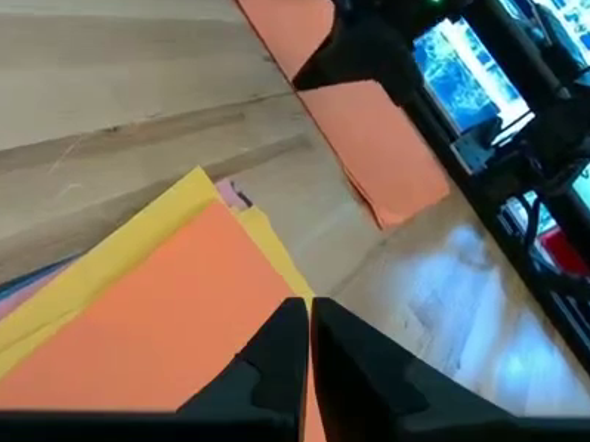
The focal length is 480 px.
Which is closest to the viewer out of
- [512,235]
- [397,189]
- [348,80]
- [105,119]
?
[105,119]

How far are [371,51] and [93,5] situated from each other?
22.6 centimetres

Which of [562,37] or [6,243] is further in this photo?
[562,37]

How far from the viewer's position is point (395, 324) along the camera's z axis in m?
0.434

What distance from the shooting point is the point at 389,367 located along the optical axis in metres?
0.070

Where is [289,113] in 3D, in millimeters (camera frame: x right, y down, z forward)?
(-8, -109, 491)

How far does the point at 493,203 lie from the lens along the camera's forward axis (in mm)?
724

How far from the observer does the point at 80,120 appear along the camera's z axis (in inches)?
11.31

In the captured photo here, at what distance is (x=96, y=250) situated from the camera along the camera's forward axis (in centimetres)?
24.9

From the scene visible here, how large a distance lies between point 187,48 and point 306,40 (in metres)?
0.228

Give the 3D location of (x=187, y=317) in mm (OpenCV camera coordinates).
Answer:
(-63, 55, 270)

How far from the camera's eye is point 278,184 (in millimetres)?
412

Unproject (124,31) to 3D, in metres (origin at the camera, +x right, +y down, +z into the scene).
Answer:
(-0.132, -0.147, 0.364)

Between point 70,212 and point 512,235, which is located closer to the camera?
point 70,212

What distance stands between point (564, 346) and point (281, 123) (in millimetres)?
558

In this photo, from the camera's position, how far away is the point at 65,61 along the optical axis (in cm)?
30.2

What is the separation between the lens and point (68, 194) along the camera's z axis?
10.03 inches

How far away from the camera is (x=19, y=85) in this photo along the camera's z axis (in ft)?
0.875

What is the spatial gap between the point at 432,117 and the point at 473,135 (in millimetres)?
148

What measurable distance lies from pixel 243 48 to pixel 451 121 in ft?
1.546

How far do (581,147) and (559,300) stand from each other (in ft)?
0.821

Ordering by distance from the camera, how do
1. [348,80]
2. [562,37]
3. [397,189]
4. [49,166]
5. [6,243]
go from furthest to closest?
[562,37], [397,189], [348,80], [49,166], [6,243]

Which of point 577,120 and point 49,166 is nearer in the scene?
point 49,166
